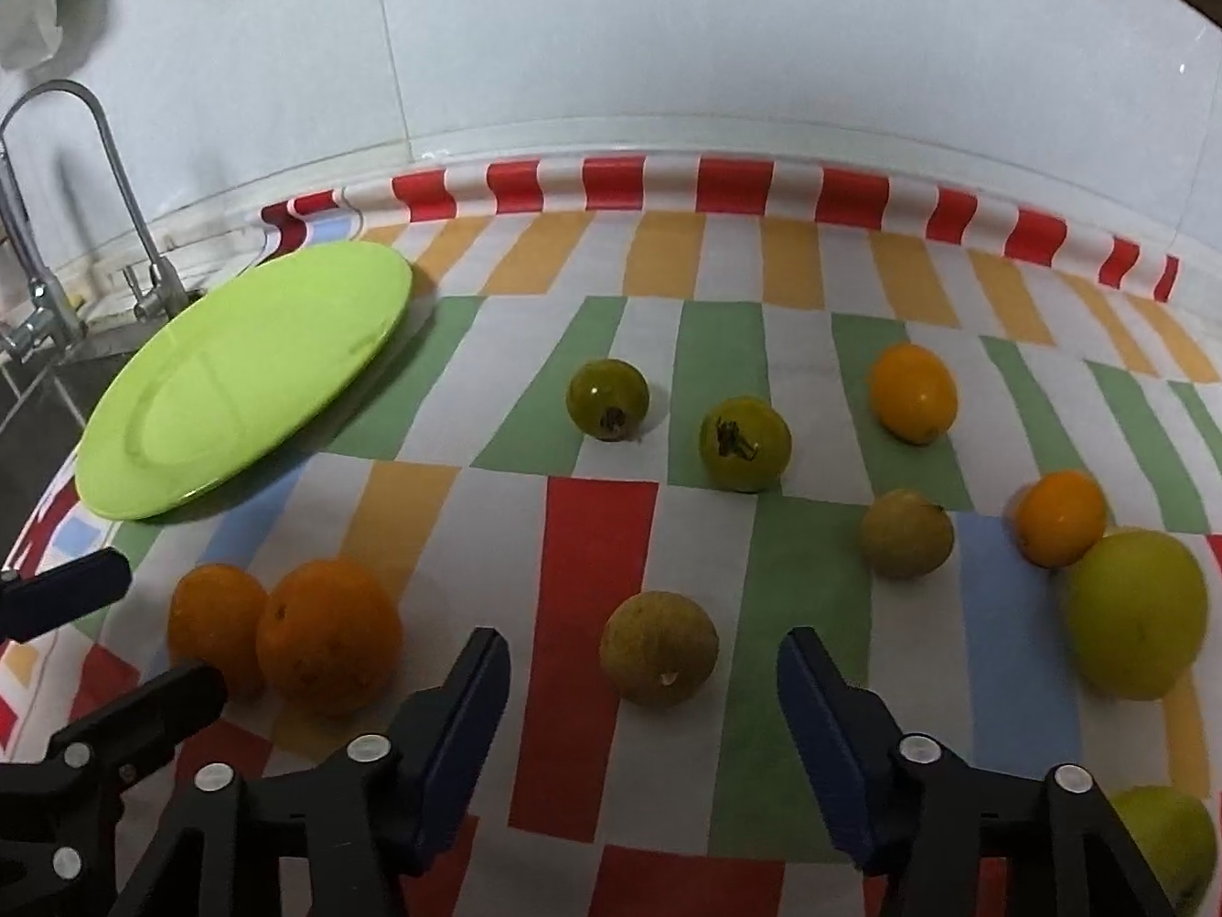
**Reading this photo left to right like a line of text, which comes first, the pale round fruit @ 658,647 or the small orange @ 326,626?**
The small orange

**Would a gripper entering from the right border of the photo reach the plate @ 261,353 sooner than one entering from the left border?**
No

